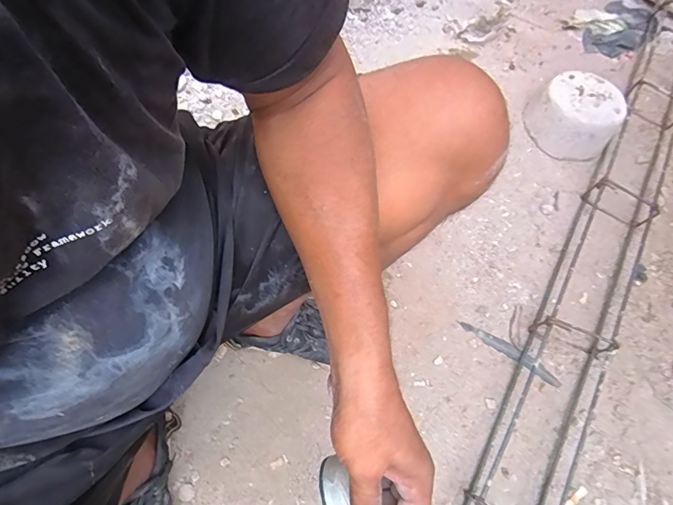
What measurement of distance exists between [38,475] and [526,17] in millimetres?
1386

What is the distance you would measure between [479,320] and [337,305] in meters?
0.511

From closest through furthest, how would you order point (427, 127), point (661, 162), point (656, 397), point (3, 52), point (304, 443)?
point (3, 52) → point (427, 127) → point (304, 443) → point (656, 397) → point (661, 162)

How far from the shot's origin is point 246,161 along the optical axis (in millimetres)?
405

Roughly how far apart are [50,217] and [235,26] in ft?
0.470

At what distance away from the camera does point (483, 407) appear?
0.681m

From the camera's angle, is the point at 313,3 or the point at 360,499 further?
the point at 360,499

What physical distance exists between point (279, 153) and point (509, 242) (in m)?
0.627

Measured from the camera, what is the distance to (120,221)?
8.79 inches

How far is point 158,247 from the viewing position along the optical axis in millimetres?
301

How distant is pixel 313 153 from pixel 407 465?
242 millimetres

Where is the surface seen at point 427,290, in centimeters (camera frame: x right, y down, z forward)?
(16.2, 7.3, 76.9)

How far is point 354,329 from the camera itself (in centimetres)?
31.0

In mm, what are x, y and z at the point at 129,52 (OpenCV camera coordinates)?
(-92, -88, 182)

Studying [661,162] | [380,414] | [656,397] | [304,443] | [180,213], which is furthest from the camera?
[661,162]

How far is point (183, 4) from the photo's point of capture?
0.201 meters

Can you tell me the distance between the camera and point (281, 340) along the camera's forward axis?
2.026 feet

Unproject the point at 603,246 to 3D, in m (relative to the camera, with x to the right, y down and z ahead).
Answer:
(0.507, -0.008, 0.847)

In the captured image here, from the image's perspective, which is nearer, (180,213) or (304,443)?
(180,213)

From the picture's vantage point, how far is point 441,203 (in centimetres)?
41.0

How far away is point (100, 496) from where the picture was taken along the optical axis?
35.2cm

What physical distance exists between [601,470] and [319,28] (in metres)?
0.749
